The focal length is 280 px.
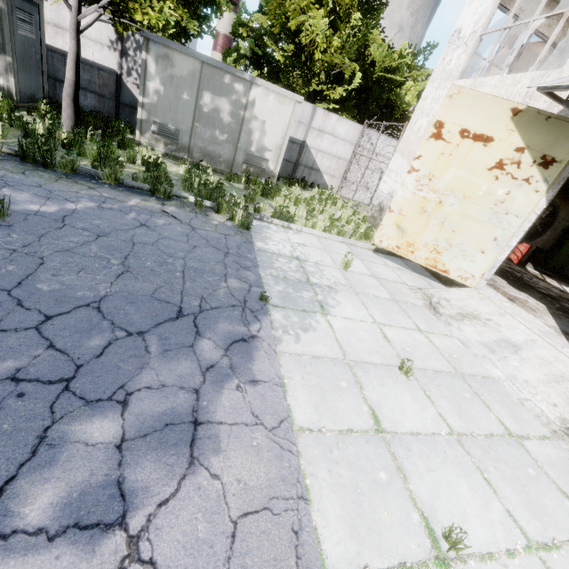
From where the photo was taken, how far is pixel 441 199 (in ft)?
22.8

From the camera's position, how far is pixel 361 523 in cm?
215

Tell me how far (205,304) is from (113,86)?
45.9 feet

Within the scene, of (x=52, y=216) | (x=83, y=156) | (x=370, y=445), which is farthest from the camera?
(x=83, y=156)

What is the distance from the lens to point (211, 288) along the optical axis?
417 cm

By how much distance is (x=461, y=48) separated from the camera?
9.27 m

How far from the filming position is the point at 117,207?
5.49 meters

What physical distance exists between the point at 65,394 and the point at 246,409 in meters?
1.47

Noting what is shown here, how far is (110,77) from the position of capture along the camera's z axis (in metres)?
12.3

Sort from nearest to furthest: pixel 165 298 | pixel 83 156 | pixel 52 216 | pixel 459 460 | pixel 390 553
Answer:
pixel 390 553, pixel 459 460, pixel 165 298, pixel 52 216, pixel 83 156

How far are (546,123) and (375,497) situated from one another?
25.2 ft

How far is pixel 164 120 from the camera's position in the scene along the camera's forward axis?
33.8ft

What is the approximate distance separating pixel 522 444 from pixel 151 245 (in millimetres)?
5836

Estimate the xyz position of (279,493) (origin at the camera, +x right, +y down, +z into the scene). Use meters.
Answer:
(-0.04, 1.57, 2.13)

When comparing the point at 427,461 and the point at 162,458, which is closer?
the point at 162,458

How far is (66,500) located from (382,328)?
4.35 m

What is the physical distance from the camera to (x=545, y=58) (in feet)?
252

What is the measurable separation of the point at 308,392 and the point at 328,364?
61 centimetres

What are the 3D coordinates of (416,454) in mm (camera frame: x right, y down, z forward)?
(1321, 1703, 2846)

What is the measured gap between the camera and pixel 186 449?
2186mm

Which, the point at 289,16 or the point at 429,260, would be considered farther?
the point at 289,16

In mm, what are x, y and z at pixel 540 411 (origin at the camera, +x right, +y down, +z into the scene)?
(3748, 1858, 4172)

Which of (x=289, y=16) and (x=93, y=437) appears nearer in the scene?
(x=93, y=437)
